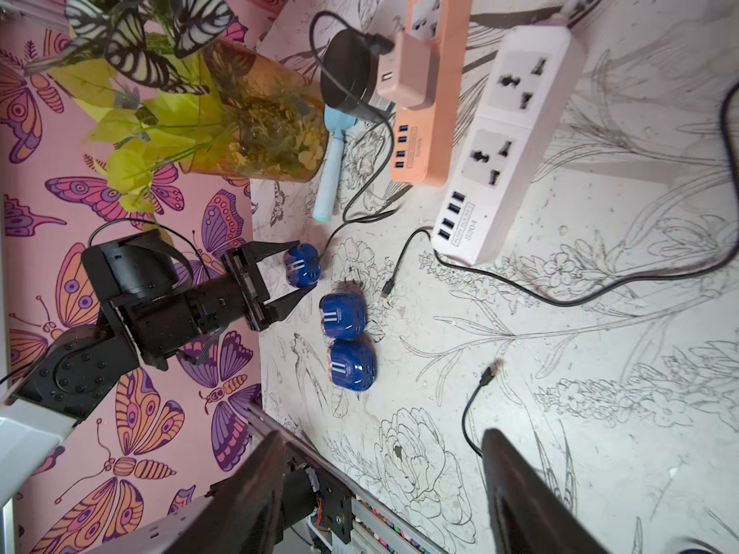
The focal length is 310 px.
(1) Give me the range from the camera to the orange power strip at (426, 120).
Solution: about 0.270 meters
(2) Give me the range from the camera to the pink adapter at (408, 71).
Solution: about 0.236 meters
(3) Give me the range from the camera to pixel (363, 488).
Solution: about 0.424 meters
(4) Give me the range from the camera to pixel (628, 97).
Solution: about 0.185 meters
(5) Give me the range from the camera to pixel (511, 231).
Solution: about 0.246 meters
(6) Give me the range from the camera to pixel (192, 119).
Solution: about 0.359 meters
